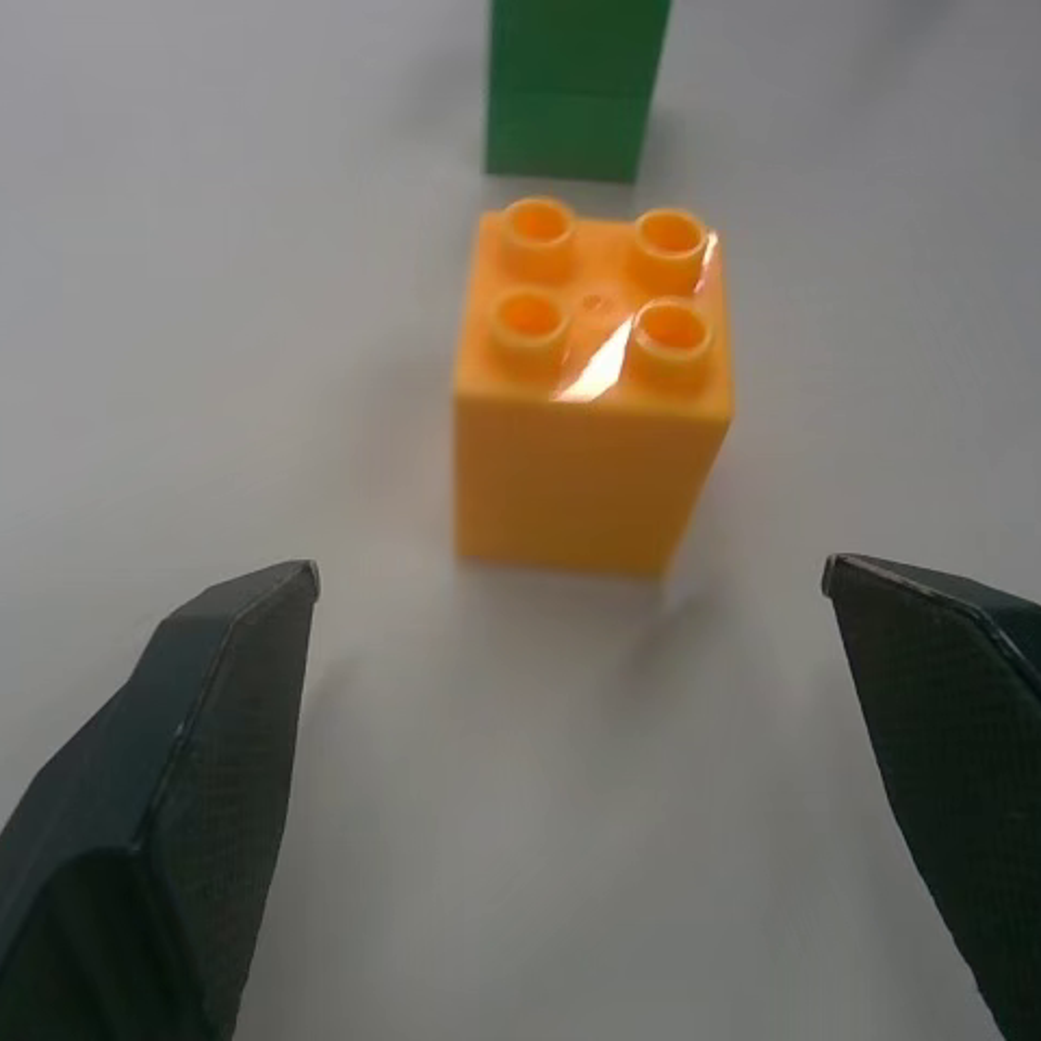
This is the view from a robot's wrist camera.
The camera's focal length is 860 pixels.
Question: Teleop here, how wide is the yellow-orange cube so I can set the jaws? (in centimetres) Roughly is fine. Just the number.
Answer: 3

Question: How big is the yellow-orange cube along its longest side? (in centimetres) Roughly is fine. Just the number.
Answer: 5

